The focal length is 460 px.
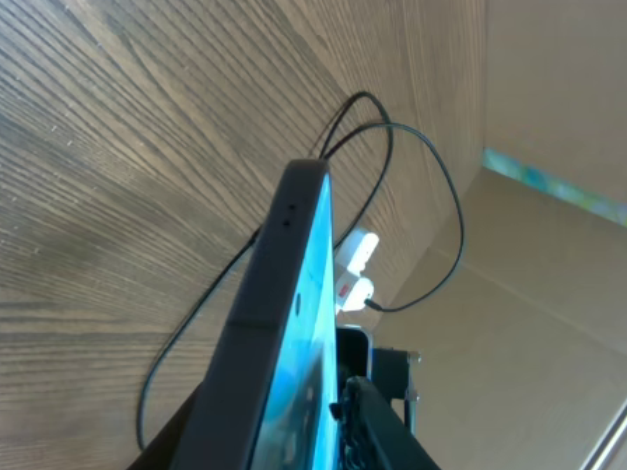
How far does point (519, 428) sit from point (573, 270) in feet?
1.04

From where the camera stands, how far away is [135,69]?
0.26 m

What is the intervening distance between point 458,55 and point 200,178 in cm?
44.3

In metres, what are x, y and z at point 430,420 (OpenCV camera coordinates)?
(0.230, 0.369, 0.918)

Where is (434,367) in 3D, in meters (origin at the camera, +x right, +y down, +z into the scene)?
(0.245, 0.271, 0.951)

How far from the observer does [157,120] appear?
0.29 m

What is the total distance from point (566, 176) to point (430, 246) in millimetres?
289

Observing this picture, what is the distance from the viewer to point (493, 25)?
65.8 centimetres

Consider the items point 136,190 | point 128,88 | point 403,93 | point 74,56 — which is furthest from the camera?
point 403,93

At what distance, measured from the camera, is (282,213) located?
0.07 metres

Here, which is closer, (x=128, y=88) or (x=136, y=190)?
(x=128, y=88)

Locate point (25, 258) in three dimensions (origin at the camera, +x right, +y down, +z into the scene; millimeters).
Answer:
(-172, 14, 256)

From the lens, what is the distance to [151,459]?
60 mm

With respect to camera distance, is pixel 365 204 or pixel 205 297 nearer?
pixel 205 297

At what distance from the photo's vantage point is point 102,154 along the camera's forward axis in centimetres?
26.6

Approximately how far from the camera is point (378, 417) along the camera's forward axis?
7.9 centimetres

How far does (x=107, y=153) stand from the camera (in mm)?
268

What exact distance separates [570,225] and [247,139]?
0.81 meters

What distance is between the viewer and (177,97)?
0.954 ft

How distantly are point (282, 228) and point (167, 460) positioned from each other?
37mm

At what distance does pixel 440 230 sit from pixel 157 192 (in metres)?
0.81

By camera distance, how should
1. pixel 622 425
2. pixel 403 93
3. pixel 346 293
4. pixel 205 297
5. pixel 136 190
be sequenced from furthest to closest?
pixel 622 425
pixel 346 293
pixel 403 93
pixel 205 297
pixel 136 190

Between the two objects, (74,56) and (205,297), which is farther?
(205,297)
